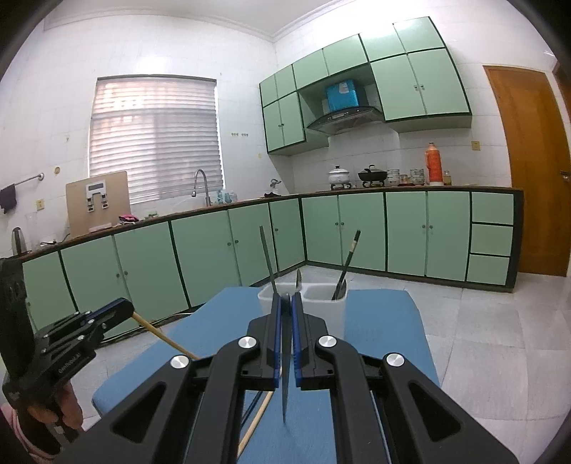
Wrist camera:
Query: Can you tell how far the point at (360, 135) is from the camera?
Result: Around 2.21 metres.
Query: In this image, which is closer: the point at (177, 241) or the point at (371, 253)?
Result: The point at (177, 241).
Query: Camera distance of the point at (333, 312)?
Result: Around 0.33 metres.
